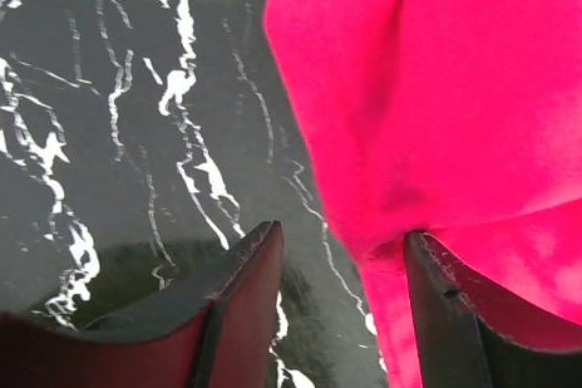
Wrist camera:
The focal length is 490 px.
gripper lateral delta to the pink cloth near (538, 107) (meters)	0.048 to the right
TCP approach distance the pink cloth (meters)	0.008
